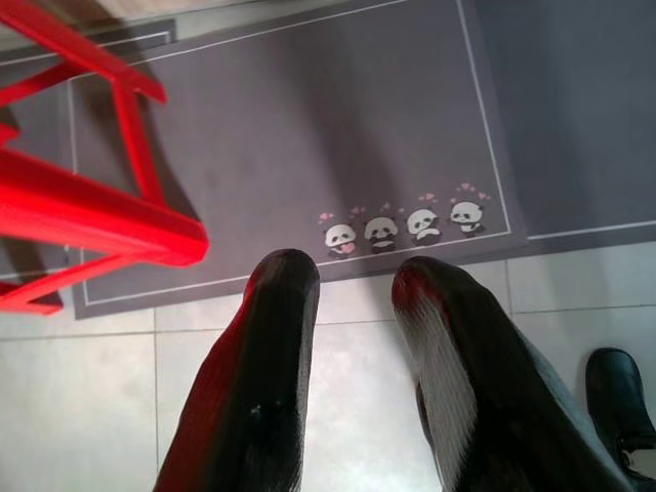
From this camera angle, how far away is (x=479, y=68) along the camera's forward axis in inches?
25.30

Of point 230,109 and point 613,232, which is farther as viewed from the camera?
point 230,109

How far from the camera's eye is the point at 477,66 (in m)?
0.643

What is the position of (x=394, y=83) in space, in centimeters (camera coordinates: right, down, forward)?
(10.1, -25.6, 65.5)

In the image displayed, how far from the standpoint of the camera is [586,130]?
61.9 cm

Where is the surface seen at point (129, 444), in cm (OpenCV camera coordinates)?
(-33.3, 33.2, 68.3)

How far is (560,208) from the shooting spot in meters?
0.617

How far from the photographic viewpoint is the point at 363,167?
2.137ft

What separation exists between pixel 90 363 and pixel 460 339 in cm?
79.5

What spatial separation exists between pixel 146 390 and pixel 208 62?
565 mm

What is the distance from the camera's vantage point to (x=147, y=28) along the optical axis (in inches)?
28.74

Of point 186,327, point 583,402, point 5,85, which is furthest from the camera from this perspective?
point 5,85

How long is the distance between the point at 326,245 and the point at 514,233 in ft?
0.935

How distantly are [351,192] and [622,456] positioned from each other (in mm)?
514

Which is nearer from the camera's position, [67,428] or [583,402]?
[583,402]

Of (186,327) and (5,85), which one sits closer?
(186,327)

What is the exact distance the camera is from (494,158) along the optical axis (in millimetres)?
628

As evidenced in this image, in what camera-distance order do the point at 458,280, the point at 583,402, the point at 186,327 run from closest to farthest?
the point at 458,280, the point at 583,402, the point at 186,327

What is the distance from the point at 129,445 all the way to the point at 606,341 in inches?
30.17

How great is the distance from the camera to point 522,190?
623 mm

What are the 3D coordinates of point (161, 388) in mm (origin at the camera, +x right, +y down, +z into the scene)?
(-280, 240, 683)

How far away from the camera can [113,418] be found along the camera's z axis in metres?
0.691

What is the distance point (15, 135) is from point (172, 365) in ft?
1.637
